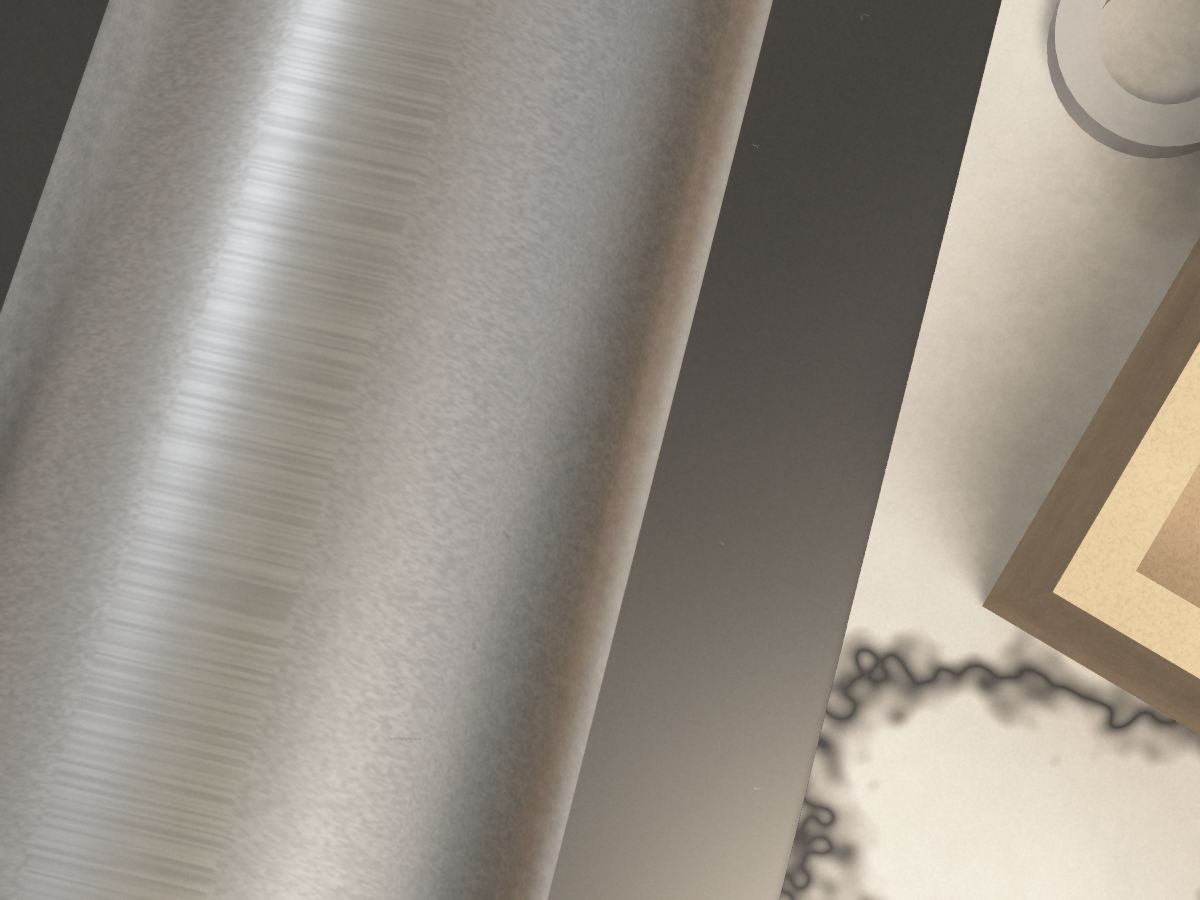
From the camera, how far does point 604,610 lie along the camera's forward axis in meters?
0.380

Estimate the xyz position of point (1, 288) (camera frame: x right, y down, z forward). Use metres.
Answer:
(-0.142, -0.038, 0.821)

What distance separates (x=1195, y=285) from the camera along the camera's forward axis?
733 mm

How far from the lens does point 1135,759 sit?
2.636ft

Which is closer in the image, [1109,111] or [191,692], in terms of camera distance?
[191,692]

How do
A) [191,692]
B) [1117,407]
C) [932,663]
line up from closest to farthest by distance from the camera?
[191,692] < [1117,407] < [932,663]

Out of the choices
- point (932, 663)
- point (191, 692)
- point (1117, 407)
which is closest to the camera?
point (191, 692)

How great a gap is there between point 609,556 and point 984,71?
0.455 meters

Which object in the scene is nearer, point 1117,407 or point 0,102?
point 1117,407

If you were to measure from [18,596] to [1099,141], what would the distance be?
0.502 meters

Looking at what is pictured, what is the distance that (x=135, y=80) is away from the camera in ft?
1.250

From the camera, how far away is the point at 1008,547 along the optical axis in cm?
80.7

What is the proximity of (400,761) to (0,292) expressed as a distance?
0.495 m

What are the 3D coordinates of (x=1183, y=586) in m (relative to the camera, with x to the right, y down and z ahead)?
(0.135, 0.032, 0.802)

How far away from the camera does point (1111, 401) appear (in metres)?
0.779

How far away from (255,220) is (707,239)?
0.209 feet

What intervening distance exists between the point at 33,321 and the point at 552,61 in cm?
6.3

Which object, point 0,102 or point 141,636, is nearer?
point 141,636

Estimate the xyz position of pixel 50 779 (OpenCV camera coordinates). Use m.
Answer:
(-0.053, 0.032, 0.336)

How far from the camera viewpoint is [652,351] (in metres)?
0.386

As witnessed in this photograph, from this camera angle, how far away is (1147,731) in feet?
2.637

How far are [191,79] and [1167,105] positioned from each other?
454 millimetres

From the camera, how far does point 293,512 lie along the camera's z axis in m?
0.349
